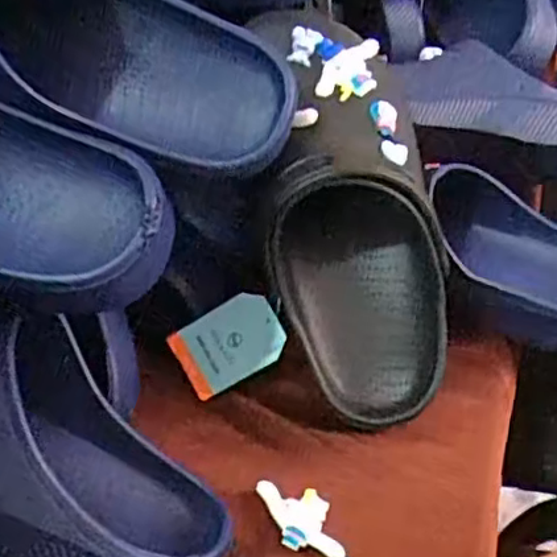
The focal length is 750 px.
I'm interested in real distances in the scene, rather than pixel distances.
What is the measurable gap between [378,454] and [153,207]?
0.738 feet

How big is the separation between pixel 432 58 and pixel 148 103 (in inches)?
10.48

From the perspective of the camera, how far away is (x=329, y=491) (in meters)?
0.468

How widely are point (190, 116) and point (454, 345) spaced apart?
244 millimetres

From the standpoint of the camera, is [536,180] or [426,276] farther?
[536,180]

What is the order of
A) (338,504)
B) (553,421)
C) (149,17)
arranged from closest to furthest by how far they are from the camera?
(149,17) < (338,504) < (553,421)

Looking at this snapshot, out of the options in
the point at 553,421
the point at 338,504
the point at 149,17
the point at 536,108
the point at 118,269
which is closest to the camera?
the point at 118,269

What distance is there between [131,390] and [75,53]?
0.205m

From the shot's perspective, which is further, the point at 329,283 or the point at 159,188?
the point at 329,283

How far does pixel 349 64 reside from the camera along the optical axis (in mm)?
478

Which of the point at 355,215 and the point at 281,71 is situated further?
the point at 355,215

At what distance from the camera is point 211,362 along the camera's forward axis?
517 mm

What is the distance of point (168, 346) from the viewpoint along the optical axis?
20.67 inches

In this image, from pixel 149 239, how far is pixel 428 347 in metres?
0.210

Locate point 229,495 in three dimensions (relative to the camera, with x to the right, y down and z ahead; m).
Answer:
(-0.031, 0.136, 0.475)

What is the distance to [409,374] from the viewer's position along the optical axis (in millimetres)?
486

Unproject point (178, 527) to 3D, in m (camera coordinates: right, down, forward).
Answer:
(-0.056, 0.140, 0.426)

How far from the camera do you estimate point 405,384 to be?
19.08 inches

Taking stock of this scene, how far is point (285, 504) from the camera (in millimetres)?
456

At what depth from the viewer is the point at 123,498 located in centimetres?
43.0

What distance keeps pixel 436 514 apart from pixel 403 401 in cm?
7.0

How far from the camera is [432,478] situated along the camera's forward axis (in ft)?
1.538

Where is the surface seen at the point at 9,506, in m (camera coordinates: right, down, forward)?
(-0.128, 0.109, 0.361)
